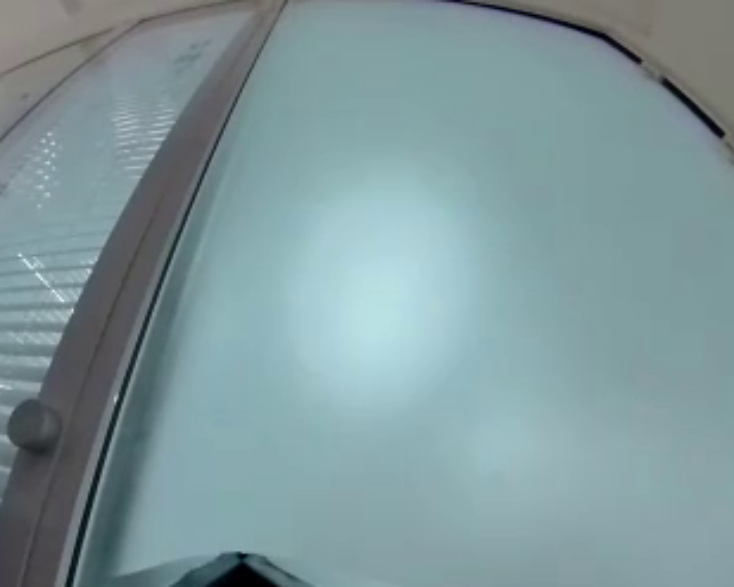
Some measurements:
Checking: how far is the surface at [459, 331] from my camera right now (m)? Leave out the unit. 0.269
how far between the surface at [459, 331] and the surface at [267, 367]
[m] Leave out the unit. 0.141
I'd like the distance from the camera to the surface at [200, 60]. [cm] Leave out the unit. 54.1
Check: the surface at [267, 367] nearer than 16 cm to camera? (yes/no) No.
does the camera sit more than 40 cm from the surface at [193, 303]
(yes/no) No.
